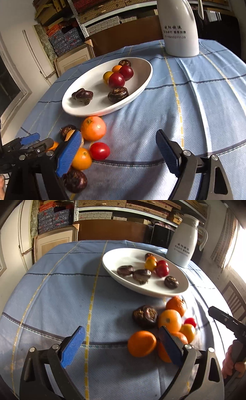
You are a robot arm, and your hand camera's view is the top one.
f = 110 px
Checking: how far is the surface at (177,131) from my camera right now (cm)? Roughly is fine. The distance between the lens and the surface at (177,131) is 15 cm.
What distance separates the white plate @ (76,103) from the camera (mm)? Looking through the camera, the white plate @ (76,103) is about 278 mm away.
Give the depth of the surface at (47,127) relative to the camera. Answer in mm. The distance from the camera to the surface at (47,127) is 261 mm.
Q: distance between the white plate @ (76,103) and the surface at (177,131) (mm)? The white plate @ (76,103) and the surface at (177,131) are 251 mm apart.
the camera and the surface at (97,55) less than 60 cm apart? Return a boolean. false
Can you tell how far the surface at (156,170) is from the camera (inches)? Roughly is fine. The surface at (156,170) appears at a camera distance of 5 in.
